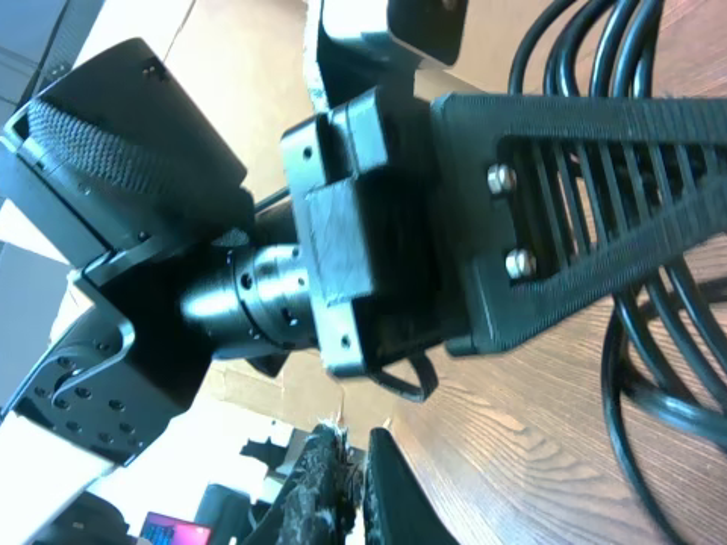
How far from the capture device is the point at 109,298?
0.181 m

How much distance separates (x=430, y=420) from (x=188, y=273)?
2.260ft

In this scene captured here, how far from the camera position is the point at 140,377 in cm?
18.5

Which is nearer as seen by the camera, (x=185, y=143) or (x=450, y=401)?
(x=185, y=143)

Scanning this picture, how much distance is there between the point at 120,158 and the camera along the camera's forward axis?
0.500 feet

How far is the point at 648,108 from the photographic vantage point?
10.8 centimetres

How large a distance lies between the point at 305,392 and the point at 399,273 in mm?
903

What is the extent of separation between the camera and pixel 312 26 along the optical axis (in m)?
0.143

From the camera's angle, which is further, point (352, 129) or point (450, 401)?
point (450, 401)

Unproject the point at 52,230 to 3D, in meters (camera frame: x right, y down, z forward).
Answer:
(-0.112, -0.015, 0.176)

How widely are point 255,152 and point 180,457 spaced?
9.251 ft

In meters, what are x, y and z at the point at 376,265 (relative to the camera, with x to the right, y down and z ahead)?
(0.003, -0.002, 0.114)

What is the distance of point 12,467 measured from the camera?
0.775 ft

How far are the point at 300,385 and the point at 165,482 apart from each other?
107.25 inches

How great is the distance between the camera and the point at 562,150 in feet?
0.392

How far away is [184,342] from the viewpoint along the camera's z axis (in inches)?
7.91

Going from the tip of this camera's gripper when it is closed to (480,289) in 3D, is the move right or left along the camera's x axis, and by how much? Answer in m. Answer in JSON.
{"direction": "right", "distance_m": 0.029}

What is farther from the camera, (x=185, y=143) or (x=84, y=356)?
(x=84, y=356)

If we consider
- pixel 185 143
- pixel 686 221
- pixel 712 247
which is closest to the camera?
pixel 686 221

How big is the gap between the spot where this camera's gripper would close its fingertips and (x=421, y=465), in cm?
75.2

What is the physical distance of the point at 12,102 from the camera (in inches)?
115.72

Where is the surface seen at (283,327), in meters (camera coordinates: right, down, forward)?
(-0.028, 0.019, 0.172)

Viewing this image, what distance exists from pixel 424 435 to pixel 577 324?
379mm

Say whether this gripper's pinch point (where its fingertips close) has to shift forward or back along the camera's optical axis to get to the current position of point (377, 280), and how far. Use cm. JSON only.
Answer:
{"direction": "forward", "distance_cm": 1.9}

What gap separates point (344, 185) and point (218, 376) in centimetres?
91.6

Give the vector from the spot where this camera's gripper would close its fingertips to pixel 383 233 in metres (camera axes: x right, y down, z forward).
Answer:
(0.005, -0.044, 0.023)

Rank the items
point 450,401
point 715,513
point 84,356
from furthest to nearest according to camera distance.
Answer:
1. point 450,401
2. point 715,513
3. point 84,356
